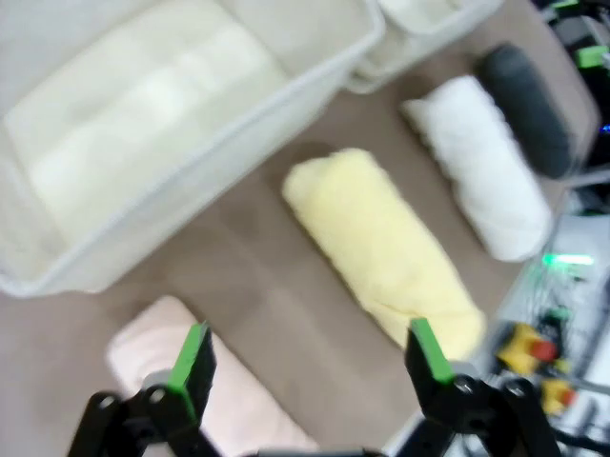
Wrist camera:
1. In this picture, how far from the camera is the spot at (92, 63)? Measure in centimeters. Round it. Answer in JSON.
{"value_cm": 26}
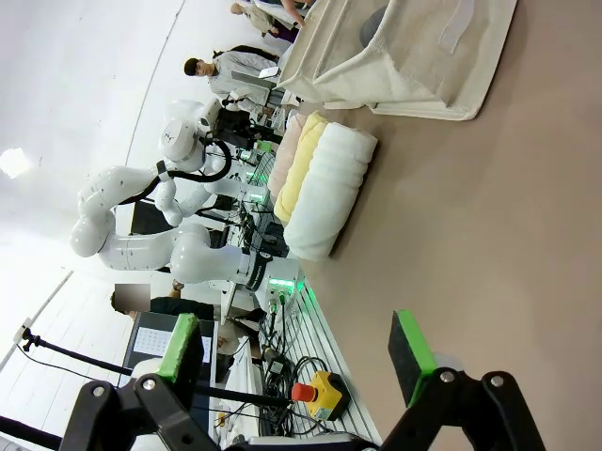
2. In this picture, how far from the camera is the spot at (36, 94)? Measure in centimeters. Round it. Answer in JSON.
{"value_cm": 356}
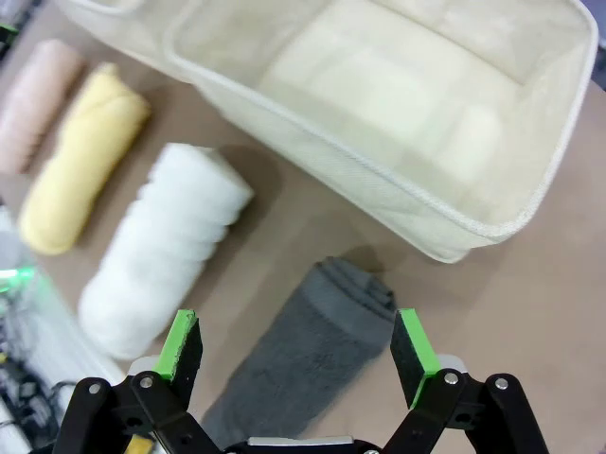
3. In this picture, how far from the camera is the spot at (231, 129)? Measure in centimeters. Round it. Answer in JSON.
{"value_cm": 34}
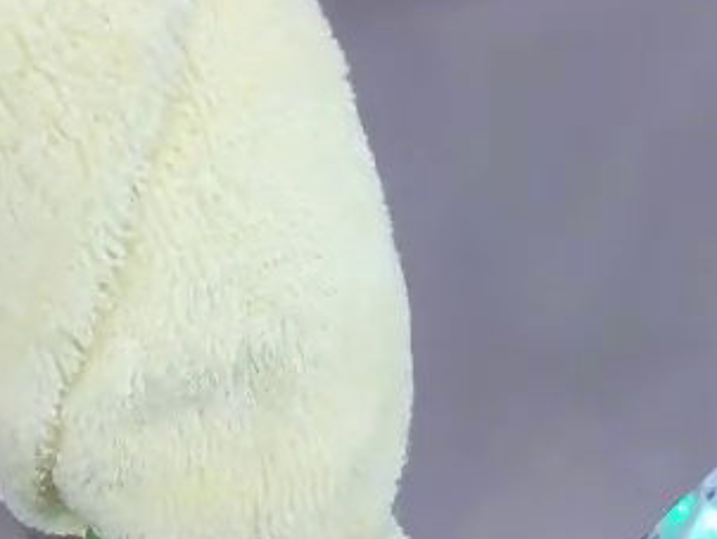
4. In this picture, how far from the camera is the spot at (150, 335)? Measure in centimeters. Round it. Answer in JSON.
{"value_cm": 9}
